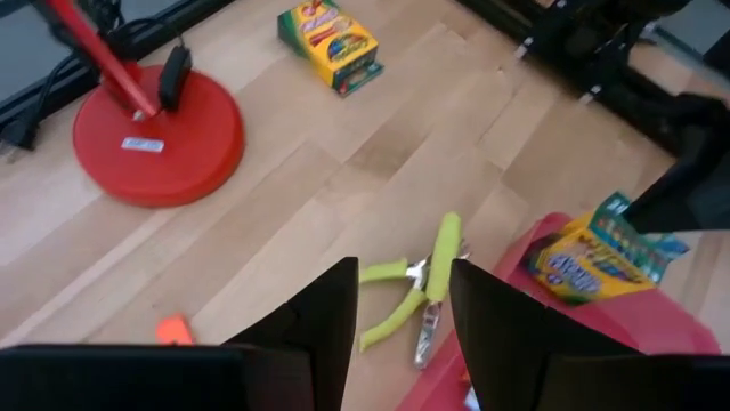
### how far ahead of the gripper tips is the yellow-green crayon box seen at (597,262) along its axis
[metres]
0.185

### How far to the side of the end effector does the yellow-green crayon box seen at (597,262) lie in metres? Positive means right.
0.186

